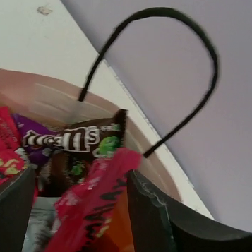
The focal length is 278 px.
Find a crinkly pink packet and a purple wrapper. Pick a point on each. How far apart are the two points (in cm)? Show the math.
Crinkly pink packet: at (92, 212), depth ≈ 16.4 cm
Purple wrapper: at (29, 129), depth ≈ 24.6 cm
Offset across the image ≈ 7.7 cm
Depth offset = 24.6 − 16.4 = 8.2 cm
Distance = √(offset across the image² + depth offset²) = √(7.7² + 8.2²) = 11.2 cm
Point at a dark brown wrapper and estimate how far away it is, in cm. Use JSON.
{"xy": [74, 142], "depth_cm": 22.2}
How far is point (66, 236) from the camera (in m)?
0.16
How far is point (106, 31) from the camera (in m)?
0.55
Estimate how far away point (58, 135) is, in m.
0.23
